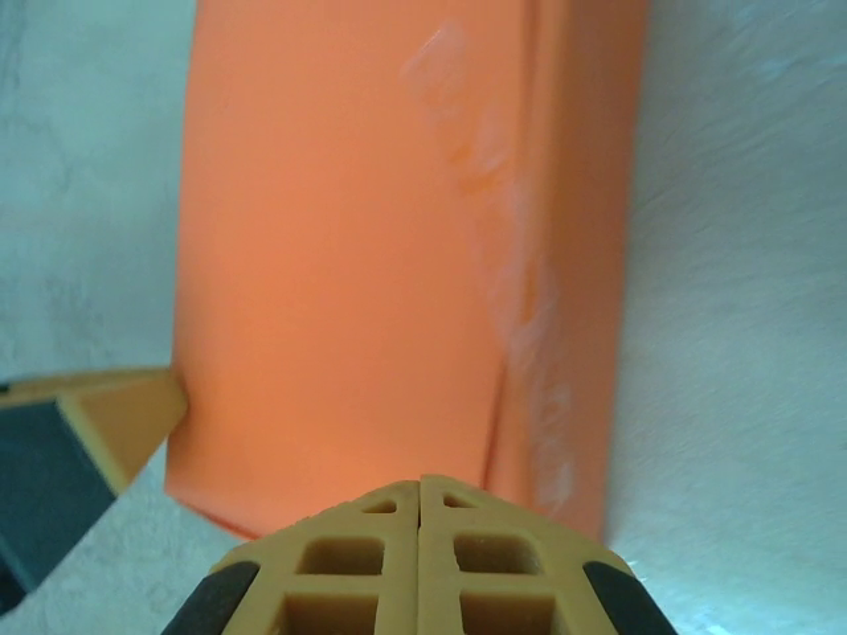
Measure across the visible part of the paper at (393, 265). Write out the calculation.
Actual size ≈ 15.8 cm
Opposite edges: (178, 256), (624, 276)
Size in the image = √((624 − 178)² + (276 − 256)²) = 446 px
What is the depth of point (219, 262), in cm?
18.0
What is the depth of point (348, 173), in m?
0.147
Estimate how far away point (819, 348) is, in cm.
14.1
